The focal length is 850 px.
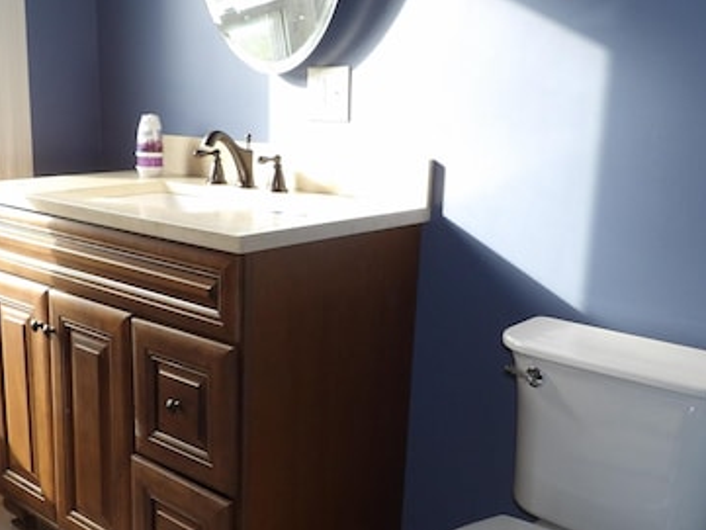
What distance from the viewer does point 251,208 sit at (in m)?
1.82

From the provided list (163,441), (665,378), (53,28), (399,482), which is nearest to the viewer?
(665,378)

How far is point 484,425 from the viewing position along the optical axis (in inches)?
70.4

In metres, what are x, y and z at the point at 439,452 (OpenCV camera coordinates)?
(0.19, 0.41, 1.87)

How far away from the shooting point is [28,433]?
194cm

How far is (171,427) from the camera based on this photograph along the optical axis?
1580 mm

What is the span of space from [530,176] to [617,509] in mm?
619

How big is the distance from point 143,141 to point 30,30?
1.54 ft

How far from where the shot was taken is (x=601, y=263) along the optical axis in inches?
62.8

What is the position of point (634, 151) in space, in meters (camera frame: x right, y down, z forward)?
(0.48, -0.19, 1.54)

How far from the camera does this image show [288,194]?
1.95 meters

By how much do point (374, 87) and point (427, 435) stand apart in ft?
2.50

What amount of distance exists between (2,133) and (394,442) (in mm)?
1334

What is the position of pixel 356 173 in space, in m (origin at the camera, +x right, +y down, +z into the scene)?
(0.01, -0.20, 1.90)

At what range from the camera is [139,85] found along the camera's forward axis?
238cm

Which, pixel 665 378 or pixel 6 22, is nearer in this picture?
pixel 665 378

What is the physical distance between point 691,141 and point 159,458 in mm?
1102

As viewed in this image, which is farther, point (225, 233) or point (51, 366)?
point (51, 366)

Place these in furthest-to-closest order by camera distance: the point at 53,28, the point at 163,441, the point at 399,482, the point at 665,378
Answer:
1. the point at 53,28
2. the point at 399,482
3. the point at 163,441
4. the point at 665,378

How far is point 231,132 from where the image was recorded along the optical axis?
2159 mm

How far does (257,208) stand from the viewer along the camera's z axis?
1814 millimetres

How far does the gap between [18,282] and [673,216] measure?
4.44 ft
